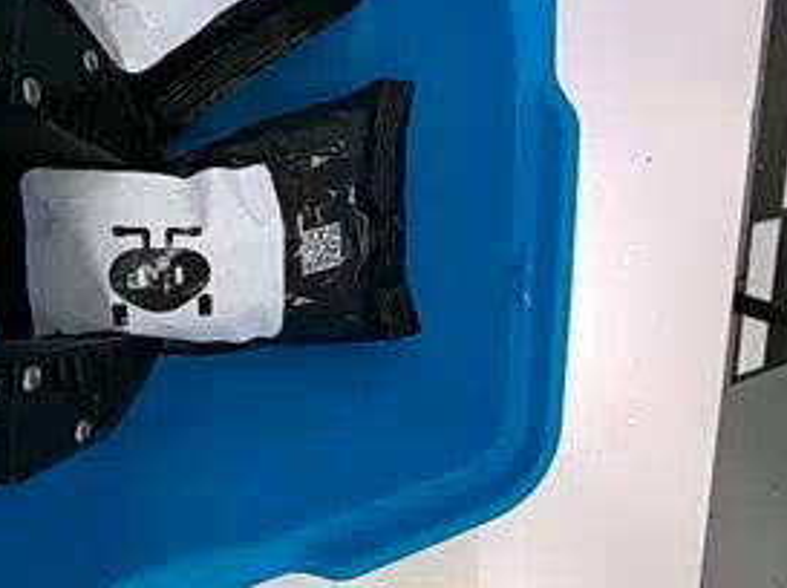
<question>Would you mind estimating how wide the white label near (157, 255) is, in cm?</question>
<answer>~4.6cm</answer>
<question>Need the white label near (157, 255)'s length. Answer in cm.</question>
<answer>~7.1cm</answer>
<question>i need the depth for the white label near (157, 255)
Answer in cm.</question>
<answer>~17.2cm</answer>
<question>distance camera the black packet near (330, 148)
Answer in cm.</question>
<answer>~18.5cm</answer>
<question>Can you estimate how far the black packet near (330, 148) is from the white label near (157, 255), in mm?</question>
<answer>~58mm</answer>
